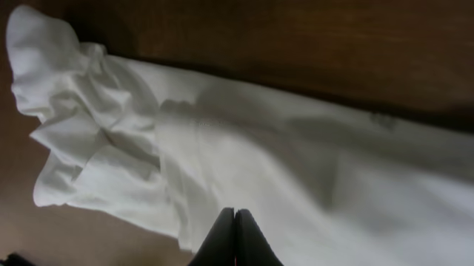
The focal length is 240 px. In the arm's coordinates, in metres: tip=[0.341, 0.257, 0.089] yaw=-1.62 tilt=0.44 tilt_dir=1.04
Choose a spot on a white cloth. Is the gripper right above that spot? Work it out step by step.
White cloth: at (178, 143)
Going straight down, the gripper lands at: (274, 166)
Gap right in the image ~ -0.070 m
Gap up in the image ~ 0.009 m
Image right, in the arm's axes = (cos(yaw), sin(yaw)) = (cos(-1.62), sin(-1.62)) = (-0.049, -0.999)
Image up, in the arm's axes = (-sin(yaw), cos(yaw)) = (0.999, -0.049)
Move = gap right * image right + gap up * image up = -0.070 * (-0.049, -0.999) + 0.009 * (0.999, -0.049) = (0.012, 0.069) m
Target = tip + move = (0.341, 0.257) + (0.012, 0.069) = (0.353, 0.326) m
Distance to move = sqrt(0.012**2 + 0.069**2) = 0.070 m
Lined up (within 0.02 m)? 0.070 >= 0.02, so no
